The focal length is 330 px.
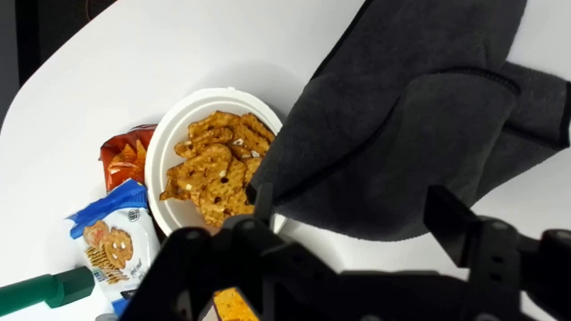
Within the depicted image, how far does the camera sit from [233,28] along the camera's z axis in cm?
36.0

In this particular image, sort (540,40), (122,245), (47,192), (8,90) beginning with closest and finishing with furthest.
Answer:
(540,40), (122,245), (47,192), (8,90)

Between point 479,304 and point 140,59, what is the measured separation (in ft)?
1.414

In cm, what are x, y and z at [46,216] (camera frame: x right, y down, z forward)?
(-34.1, 7.7, 46.3)

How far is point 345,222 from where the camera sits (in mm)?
188

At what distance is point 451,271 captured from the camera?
0.912 feet

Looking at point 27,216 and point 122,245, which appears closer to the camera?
point 122,245

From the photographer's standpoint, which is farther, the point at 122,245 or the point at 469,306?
the point at 122,245

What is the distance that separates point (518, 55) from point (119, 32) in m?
0.436

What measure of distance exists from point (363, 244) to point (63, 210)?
408mm

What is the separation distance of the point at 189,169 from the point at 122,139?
10.7 centimetres

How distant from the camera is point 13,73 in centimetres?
157.7

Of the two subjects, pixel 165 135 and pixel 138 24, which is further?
pixel 138 24

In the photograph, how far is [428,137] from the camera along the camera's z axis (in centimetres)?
19.4

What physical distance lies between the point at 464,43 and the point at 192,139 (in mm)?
251

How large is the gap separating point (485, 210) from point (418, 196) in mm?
120

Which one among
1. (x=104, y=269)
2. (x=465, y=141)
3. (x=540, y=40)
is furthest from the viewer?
(x=104, y=269)

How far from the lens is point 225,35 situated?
0.364 m

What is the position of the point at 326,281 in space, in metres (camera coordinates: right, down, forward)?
(0.010, 0.030, 0.083)

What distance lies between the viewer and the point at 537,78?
0.832ft

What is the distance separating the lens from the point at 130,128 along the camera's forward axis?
41.0 centimetres

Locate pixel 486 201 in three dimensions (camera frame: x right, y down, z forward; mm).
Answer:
(165, 33, 271)

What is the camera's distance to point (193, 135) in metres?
0.331
